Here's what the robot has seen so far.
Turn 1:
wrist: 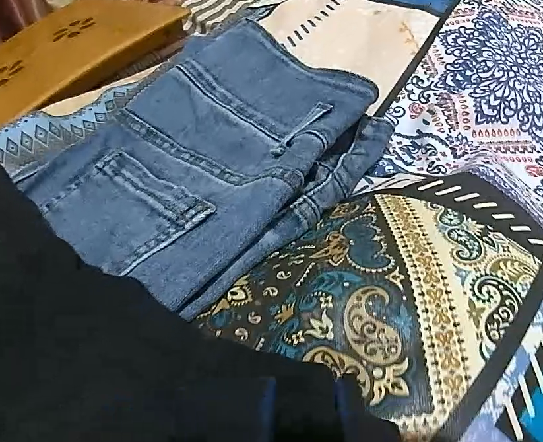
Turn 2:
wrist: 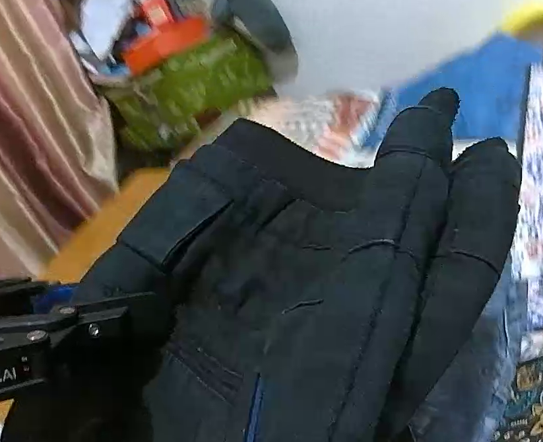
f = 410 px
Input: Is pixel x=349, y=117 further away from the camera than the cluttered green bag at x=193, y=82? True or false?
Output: false
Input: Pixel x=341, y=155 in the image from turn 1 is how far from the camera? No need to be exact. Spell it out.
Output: twenty-three centimetres
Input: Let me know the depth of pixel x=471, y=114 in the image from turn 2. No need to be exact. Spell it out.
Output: forty-one centimetres
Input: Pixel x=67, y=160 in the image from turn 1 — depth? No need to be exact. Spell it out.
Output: twenty-eight centimetres
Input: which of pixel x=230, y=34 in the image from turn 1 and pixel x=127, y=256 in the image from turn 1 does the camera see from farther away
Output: pixel x=230, y=34 in the image from turn 1
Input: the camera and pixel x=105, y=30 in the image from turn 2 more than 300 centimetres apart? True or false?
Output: false
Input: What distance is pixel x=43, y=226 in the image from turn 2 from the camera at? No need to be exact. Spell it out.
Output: one hundred thirty-four centimetres
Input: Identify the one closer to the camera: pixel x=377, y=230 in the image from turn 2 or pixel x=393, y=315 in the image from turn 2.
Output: pixel x=393, y=315 in the image from turn 2
